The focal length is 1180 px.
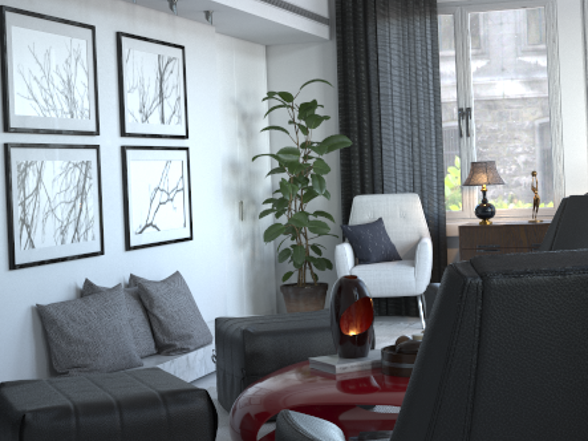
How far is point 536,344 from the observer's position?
1.98 meters

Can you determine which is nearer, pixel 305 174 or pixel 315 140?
pixel 305 174

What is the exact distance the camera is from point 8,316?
4.90 metres

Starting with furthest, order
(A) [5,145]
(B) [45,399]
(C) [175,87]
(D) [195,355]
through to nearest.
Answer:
(C) [175,87]
(D) [195,355]
(A) [5,145]
(B) [45,399]

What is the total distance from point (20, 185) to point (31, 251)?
288 mm

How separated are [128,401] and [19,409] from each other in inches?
11.6

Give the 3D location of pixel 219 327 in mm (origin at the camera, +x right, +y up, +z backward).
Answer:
(-313, -452, -5048)

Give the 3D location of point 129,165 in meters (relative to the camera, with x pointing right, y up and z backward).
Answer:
(-0.82, 0.28, -5.91)

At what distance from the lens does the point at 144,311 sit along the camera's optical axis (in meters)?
5.64

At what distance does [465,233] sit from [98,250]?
104 inches

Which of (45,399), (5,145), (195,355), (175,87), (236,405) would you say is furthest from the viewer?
(175,87)

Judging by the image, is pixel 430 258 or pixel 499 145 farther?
pixel 499 145

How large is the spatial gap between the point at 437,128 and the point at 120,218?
2655 millimetres

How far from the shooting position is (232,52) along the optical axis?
762 centimetres

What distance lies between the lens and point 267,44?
813 cm

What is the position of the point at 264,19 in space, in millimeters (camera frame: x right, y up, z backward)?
(-169, 1172, -6820)

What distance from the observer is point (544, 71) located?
7621mm

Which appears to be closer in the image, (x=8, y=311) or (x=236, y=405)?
(x=236, y=405)

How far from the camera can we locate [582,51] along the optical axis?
24.7 ft

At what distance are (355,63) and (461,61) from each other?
2.34 feet

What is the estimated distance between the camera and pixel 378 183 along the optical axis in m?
7.87

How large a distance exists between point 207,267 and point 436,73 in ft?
6.78

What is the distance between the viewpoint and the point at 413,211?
301 inches
